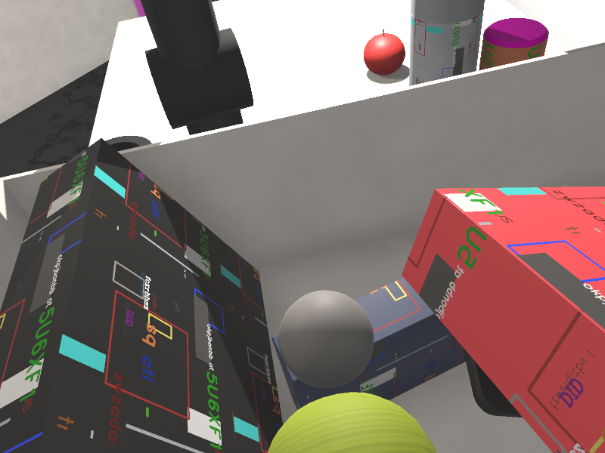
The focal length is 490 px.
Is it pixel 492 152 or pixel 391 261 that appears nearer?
pixel 492 152

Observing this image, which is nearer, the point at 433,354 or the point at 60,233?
the point at 60,233

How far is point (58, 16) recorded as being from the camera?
2.423 meters

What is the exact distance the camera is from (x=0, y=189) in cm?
36.9

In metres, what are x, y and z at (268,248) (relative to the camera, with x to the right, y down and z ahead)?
(-0.033, 0.021, 0.481)

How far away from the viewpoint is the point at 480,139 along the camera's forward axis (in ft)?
1.427

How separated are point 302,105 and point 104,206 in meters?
0.457

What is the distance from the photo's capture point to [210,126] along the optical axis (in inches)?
18.87

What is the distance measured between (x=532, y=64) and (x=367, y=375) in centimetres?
27.6

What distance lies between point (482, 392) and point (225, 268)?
0.722 feet

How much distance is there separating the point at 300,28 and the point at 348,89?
24.6 centimetres

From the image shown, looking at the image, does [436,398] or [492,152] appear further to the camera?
[492,152]

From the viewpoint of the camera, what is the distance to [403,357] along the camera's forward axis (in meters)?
0.346

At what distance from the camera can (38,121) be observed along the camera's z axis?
2.340 m

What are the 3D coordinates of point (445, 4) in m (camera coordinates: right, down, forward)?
(0.143, -0.222, 0.487)

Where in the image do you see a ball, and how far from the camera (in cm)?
(326, 339), 26.4 cm

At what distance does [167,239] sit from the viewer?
34.8 cm

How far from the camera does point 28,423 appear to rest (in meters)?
0.200
